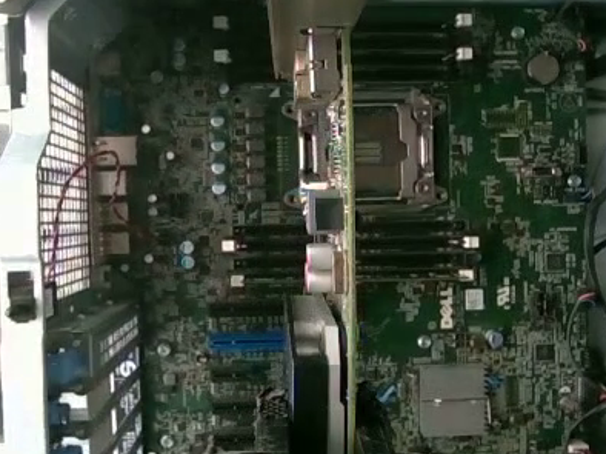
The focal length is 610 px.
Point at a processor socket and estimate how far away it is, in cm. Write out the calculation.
Location: (394, 122)
Edges: (397, 93), (400, 202)
Size in the image = √((400 − 397)² + (202 − 93)²) = 109 px
True size ≈ 6.9 cm
Distance = focal length × true size ÷ size in the image = 610 × 6.9 ÷ 109 = 38.6 cm
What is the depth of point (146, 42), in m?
0.376
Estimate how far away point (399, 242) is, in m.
0.381
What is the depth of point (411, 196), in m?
0.378
